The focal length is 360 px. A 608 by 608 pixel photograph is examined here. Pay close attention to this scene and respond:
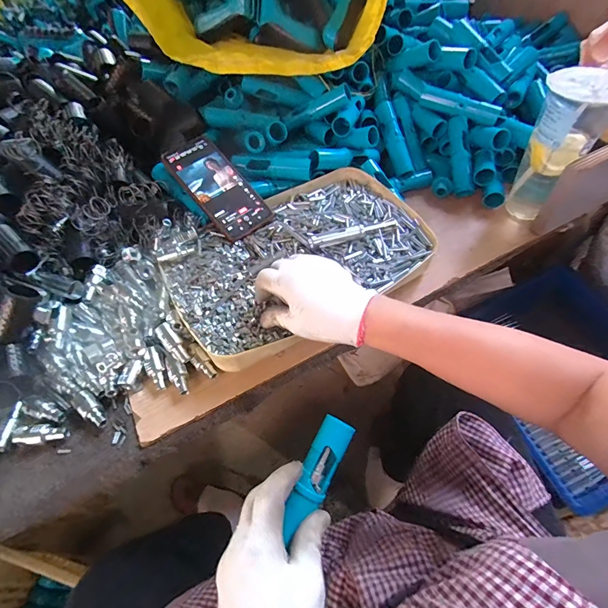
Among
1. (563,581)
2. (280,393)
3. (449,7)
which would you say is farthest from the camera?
(280,393)

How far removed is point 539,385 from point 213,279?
1.174 feet

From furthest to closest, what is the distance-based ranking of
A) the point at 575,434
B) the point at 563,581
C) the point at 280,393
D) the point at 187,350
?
the point at 280,393
the point at 187,350
the point at 575,434
the point at 563,581

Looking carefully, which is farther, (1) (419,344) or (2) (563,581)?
(1) (419,344)

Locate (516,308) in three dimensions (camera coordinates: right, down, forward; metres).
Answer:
(0.441, 0.009, 0.743)

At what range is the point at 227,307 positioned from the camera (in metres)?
0.424

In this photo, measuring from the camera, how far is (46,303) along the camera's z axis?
0.456m

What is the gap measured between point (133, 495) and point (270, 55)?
96.5cm

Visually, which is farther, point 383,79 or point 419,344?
point 383,79

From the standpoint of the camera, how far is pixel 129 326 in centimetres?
42.0

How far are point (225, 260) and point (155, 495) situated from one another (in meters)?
0.720

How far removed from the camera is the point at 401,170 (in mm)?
580

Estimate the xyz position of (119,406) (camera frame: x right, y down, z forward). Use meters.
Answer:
(-0.214, 0.119, 0.417)

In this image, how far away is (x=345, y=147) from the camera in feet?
1.901

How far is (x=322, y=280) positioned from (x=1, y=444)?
0.384 metres

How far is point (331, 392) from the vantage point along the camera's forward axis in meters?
1.057

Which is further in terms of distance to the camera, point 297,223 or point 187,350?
point 297,223

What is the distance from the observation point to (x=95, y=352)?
0.426 metres

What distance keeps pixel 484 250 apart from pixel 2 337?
25.01 inches

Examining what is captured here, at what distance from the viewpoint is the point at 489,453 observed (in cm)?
47.1

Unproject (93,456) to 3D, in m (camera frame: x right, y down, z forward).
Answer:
(-0.226, 0.164, 0.385)

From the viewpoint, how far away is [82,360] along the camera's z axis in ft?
1.395

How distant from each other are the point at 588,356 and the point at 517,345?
0.203 ft
